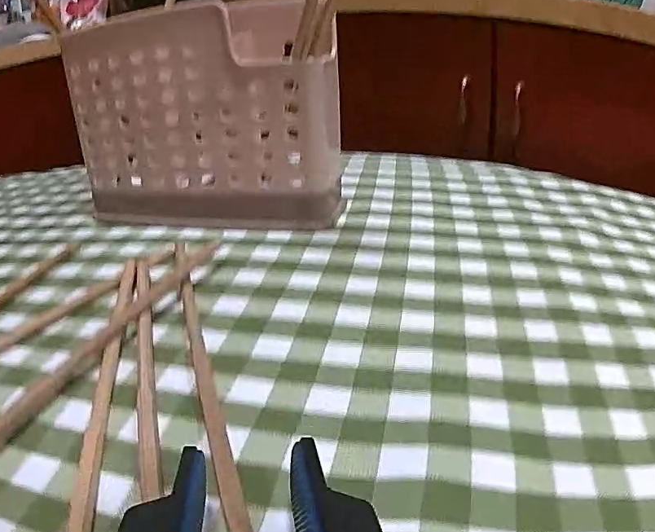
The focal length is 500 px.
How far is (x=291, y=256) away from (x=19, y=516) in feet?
0.645

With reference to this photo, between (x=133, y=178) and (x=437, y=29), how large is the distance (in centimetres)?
47.9

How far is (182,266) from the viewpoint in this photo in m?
0.264

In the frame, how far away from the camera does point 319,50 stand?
0.958 ft

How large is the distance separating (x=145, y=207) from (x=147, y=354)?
17.0cm

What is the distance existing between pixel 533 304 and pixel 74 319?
22.7cm

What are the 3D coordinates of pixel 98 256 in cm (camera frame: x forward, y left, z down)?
(29.2, 14.3, -0.9)

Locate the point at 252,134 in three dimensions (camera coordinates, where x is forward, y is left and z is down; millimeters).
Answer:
(289, 43, -79)

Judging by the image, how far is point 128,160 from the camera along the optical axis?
0.318 meters

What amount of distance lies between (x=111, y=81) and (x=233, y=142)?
0.095 metres

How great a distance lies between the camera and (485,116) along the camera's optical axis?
63.0 centimetres

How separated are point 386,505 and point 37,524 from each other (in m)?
0.106

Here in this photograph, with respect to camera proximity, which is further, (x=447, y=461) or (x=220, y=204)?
(x=220, y=204)

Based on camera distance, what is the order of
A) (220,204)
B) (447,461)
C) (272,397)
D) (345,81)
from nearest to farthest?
(447,461) → (272,397) → (220,204) → (345,81)

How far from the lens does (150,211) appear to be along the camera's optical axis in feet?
1.086

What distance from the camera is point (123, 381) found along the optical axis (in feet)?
0.590

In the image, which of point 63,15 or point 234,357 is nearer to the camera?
point 234,357

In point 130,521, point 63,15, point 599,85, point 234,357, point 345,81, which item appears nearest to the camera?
point 130,521

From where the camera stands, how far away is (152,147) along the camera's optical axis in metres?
0.306

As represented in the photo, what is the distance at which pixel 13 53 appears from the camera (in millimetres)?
701

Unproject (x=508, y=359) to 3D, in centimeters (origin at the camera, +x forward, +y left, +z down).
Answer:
(19.4, -7.5, 3.6)

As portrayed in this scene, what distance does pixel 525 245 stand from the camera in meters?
0.293

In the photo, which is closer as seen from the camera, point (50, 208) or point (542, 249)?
point (542, 249)
